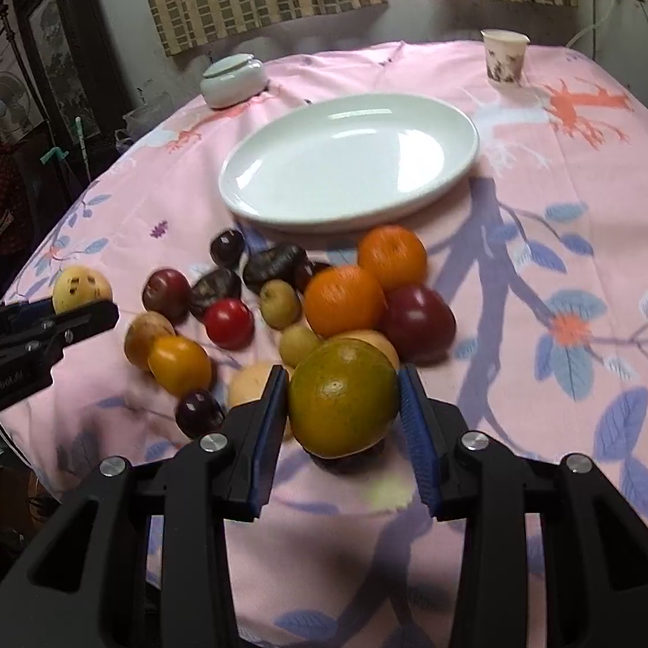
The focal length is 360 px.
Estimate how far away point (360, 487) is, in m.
0.152
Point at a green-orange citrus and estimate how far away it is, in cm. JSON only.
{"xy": [343, 397], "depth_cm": 10.5}
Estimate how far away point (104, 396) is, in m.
0.210
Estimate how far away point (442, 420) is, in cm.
8.5
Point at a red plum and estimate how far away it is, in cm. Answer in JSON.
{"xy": [417, 321], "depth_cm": 17.8}
